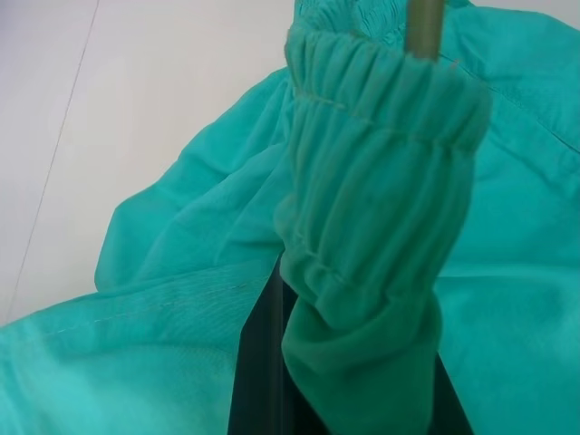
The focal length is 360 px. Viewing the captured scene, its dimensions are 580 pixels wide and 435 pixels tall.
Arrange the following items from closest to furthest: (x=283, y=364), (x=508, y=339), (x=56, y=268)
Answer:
1. (x=283, y=364)
2. (x=508, y=339)
3. (x=56, y=268)

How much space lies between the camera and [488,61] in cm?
13.7

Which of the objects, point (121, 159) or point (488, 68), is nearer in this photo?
point (488, 68)

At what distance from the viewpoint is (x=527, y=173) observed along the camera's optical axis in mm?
126

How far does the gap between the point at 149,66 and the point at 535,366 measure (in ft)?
1.013

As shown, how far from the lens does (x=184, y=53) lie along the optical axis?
0.279 meters

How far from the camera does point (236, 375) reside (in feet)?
0.197

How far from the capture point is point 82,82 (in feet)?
1.012

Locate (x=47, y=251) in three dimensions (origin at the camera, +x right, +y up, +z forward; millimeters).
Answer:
(-163, -21, 239)

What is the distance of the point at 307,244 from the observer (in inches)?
2.56

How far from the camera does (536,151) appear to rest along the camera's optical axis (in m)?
0.126

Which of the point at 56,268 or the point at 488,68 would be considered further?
the point at 56,268

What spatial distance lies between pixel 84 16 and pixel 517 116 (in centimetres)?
40.3

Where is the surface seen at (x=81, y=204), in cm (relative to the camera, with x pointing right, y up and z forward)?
(-14.5, 1.1, 24.7)

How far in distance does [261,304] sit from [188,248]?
2.50 inches

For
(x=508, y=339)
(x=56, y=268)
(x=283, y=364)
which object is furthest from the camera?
(x=56, y=268)

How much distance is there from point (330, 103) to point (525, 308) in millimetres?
94

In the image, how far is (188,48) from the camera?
280mm

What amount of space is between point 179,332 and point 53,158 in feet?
0.793

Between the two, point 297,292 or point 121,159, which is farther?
point 121,159

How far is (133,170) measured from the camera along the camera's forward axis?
244 mm

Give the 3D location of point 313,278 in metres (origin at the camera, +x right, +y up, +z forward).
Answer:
(0.004, -0.010, 0.064)

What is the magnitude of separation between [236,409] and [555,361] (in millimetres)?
99
